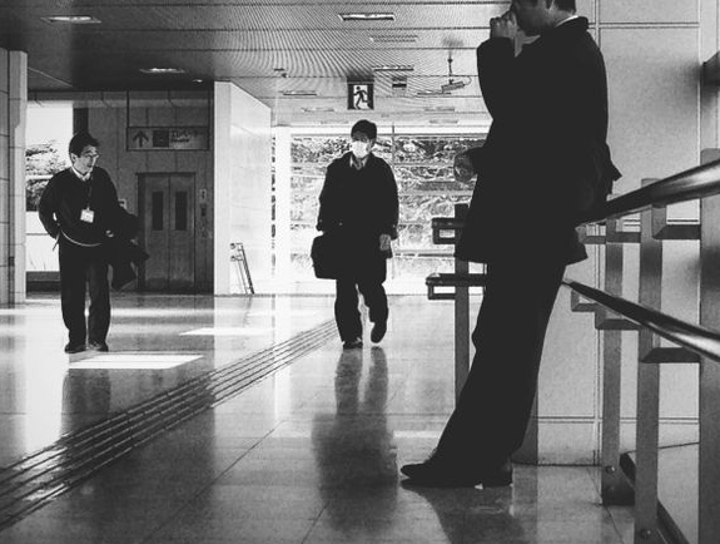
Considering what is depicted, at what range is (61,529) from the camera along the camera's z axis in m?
4.19

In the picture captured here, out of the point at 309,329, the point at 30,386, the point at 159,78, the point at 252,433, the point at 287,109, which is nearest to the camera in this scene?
the point at 252,433

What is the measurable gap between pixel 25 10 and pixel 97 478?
13500 millimetres

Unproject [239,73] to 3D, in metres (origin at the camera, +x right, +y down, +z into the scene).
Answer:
(-2.01, -3.32, 24.04)

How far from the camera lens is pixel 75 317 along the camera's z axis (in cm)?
1125

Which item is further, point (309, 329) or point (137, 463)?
point (309, 329)

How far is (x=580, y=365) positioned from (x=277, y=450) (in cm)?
128

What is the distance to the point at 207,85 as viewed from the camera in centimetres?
2633

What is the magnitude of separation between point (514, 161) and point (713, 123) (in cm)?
185

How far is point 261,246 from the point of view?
95.9 feet

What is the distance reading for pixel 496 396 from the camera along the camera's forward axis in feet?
14.7

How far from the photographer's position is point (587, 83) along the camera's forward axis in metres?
4.32

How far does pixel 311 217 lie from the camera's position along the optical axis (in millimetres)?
34744

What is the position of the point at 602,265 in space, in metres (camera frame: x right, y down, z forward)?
(0.98, -0.03, 5.81)

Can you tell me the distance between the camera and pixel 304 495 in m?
4.77

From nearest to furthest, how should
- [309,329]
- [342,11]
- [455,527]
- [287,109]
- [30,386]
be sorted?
[455,527] < [30,386] < [309,329] < [342,11] < [287,109]

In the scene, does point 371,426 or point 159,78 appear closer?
point 371,426

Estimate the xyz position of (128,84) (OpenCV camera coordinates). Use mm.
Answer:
(-4137, -3343, 25704)

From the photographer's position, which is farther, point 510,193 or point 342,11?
point 342,11

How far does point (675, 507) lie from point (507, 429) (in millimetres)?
637

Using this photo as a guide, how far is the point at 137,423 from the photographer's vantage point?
6.66 m

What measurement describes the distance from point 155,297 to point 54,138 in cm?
861

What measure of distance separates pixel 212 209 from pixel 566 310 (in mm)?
22294
